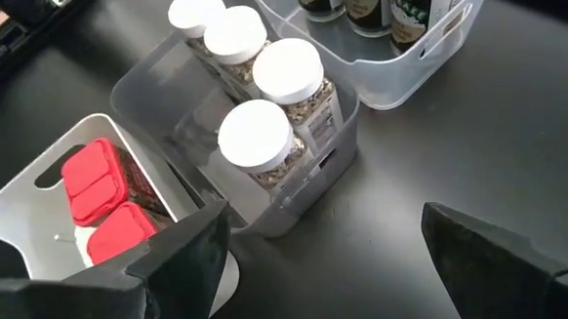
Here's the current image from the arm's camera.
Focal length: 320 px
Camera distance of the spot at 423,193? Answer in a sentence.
The distance from the camera to the spot at 423,193 is 26.3cm.
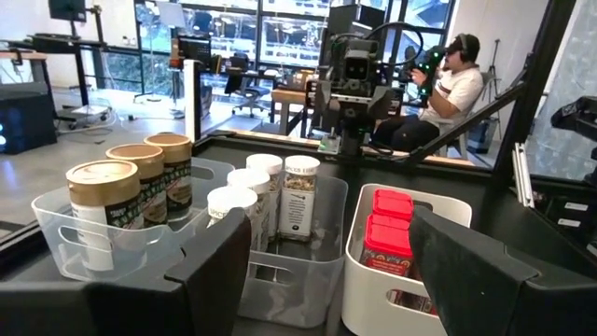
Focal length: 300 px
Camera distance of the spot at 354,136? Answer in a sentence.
The distance from the camera to the spot at 354,136 is 71.2cm.
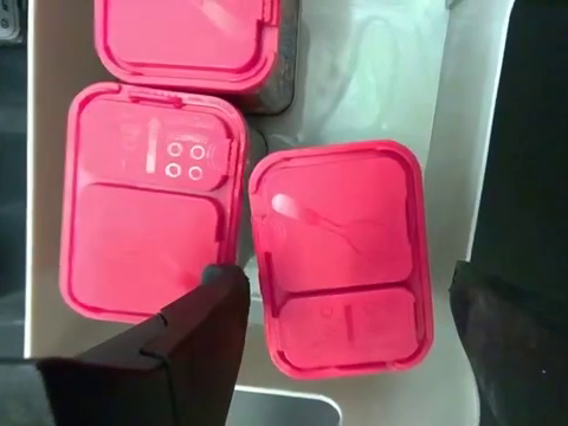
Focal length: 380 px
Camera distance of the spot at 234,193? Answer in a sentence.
The distance from the camera to the spot at 234,193 is 10.3cm.
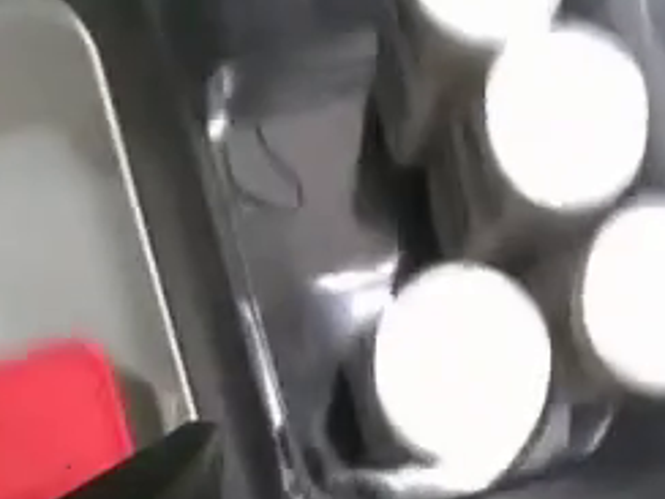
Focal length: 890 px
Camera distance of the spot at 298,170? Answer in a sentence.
The distance from the camera to the spot at 298,170 is 35.3cm.
